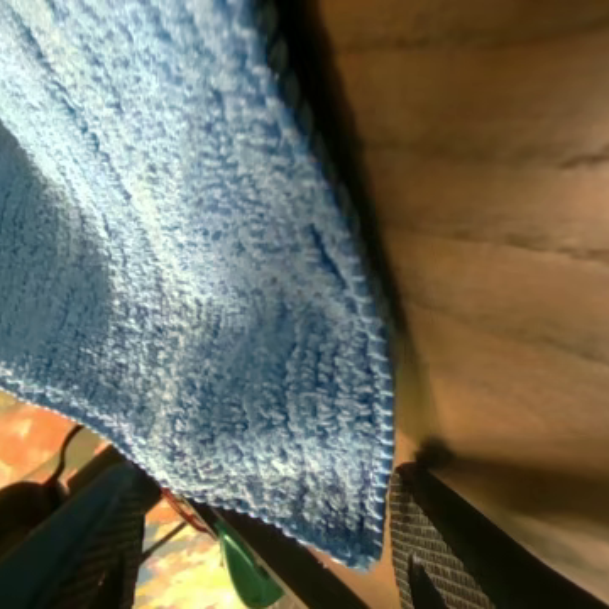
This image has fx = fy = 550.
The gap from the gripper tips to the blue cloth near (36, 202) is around 8 centimetres.
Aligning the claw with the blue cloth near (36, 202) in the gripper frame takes 5 centimetres to the left and 4 centimetres up.
